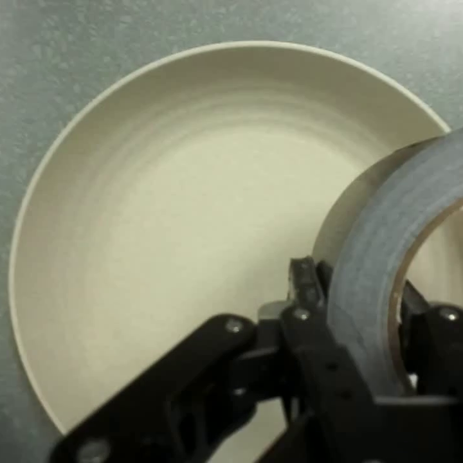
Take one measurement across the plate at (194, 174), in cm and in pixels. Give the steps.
True size ~ 22.4 cm
Opposite edges: (13, 325), (369, 67)
Size in the image = sqrt((369 - 13)**2 + (325 - 67)**2) = 440 px
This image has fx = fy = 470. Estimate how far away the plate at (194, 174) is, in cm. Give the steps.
Depth = focal length * true size / size in the image = 470 * 22.4 / 440 = 23.9 cm
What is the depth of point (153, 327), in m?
0.275
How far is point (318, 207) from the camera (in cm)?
26.5
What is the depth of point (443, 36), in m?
0.258
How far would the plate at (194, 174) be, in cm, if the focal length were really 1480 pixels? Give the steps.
Depth = focal length * true size / size in the image = 1480 * 22.4 / 440 = 75.3 cm
